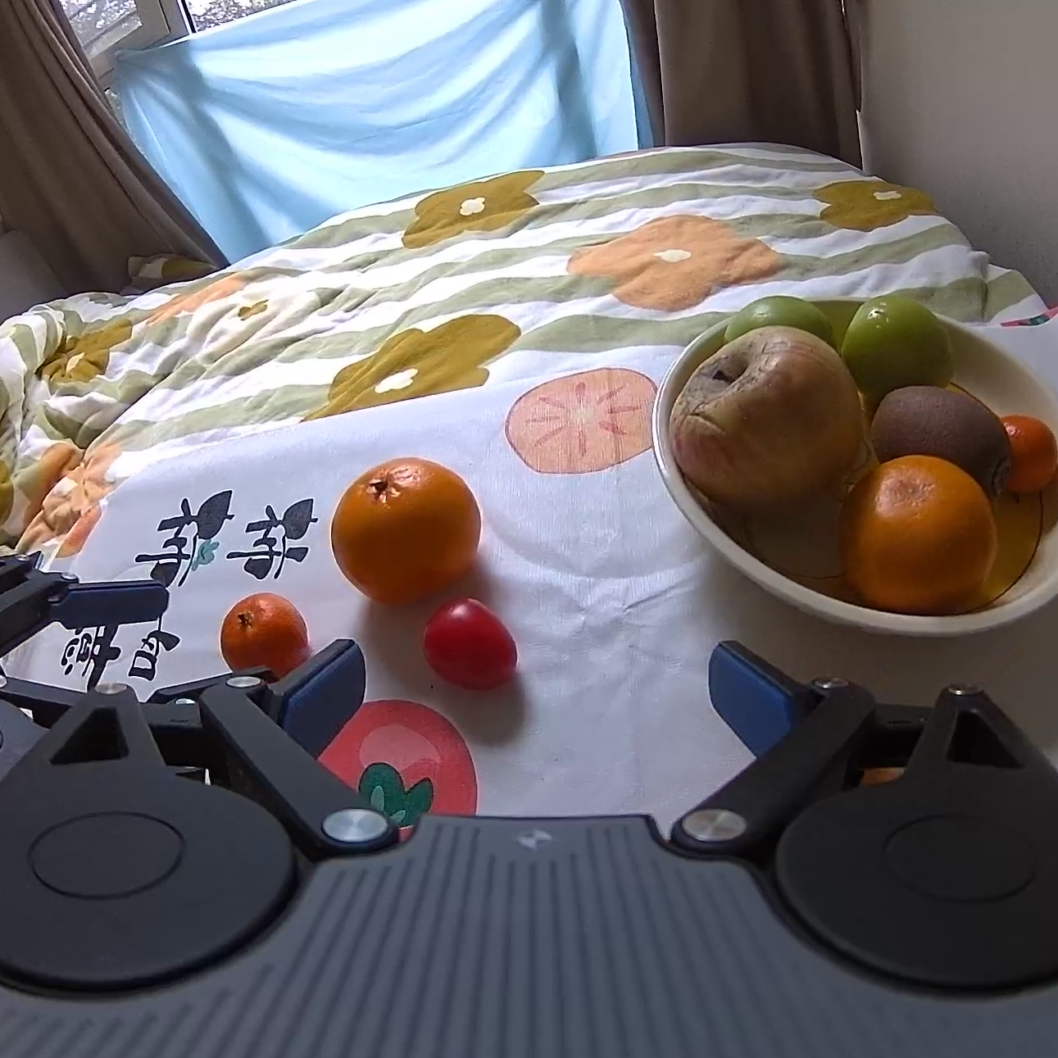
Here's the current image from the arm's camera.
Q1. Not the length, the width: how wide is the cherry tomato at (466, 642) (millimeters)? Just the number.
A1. 35

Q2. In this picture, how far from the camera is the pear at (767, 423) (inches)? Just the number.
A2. 7.3

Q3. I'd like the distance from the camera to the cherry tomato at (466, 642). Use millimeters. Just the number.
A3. 207

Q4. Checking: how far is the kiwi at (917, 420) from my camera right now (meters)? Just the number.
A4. 0.202

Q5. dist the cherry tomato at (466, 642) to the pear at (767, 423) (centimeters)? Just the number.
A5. 12.5

